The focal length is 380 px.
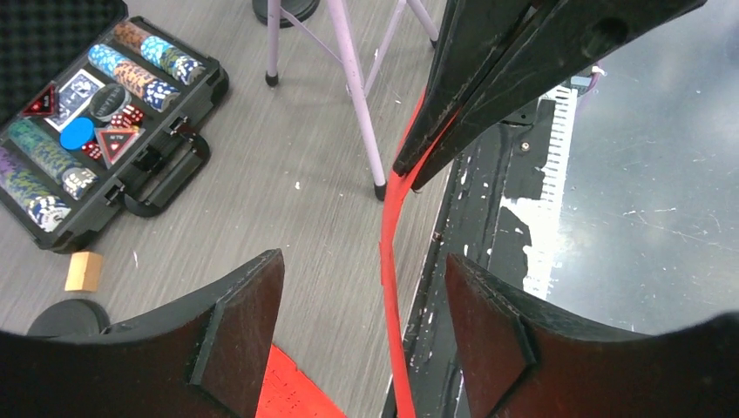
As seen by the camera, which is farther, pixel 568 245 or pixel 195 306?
pixel 568 245

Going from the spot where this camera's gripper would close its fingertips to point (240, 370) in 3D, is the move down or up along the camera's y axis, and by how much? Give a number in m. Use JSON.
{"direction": "down", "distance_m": 0.026}

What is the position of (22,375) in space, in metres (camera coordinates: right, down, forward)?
(-0.039, 0.019, 0.042)

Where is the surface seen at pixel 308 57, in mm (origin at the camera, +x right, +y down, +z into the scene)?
(-95, -237, 583)

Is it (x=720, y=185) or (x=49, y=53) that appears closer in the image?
(x=720, y=185)

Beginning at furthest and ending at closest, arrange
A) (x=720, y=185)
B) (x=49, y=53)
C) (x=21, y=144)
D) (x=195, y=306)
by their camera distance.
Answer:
(x=49, y=53)
(x=21, y=144)
(x=720, y=185)
(x=195, y=306)

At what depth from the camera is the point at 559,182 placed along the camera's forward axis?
464 millimetres

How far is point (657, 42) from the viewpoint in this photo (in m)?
0.510

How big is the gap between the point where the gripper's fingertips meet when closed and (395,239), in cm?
32.3

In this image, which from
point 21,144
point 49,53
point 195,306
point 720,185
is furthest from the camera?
point 49,53

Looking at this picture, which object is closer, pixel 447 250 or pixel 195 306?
pixel 195 306

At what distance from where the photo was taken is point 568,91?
1.655 feet

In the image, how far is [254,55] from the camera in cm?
59.9

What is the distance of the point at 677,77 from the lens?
489mm

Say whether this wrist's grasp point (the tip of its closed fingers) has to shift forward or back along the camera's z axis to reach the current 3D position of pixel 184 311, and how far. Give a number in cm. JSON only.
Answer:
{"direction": "back", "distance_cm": 6.7}

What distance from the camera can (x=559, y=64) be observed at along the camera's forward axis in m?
0.091

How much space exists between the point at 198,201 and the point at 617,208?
54.1cm

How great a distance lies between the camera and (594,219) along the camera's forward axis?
444 millimetres

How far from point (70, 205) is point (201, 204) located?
15.9 cm

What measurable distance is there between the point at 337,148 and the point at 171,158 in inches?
9.77

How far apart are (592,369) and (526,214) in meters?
0.433

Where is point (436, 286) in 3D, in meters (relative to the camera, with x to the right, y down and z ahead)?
(0.079, 0.091, 0.444)

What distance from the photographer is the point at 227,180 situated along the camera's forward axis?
53.0 centimetres

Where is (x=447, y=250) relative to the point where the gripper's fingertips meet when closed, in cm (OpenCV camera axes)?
(9.7, 3.0, 30.6)

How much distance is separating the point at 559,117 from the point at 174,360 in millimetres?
532

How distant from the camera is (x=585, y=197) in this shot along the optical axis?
1.491ft

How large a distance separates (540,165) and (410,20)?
303mm
